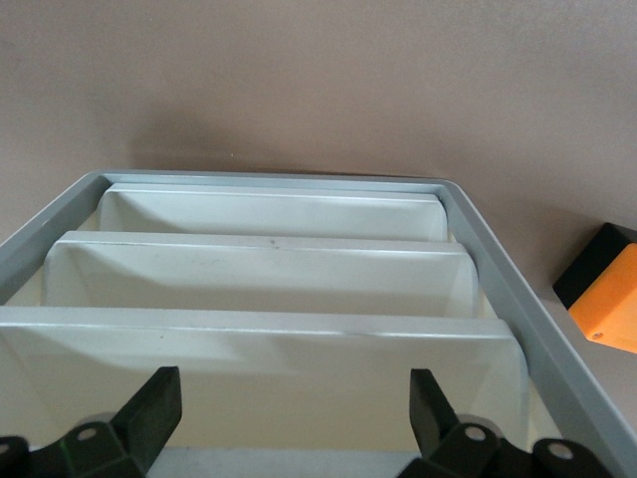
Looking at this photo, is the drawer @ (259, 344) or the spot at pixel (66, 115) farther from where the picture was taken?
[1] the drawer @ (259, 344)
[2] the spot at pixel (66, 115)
2

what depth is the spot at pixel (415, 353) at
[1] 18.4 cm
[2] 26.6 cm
1

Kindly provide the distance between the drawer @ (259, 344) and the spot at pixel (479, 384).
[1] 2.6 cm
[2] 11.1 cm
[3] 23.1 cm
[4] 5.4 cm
2

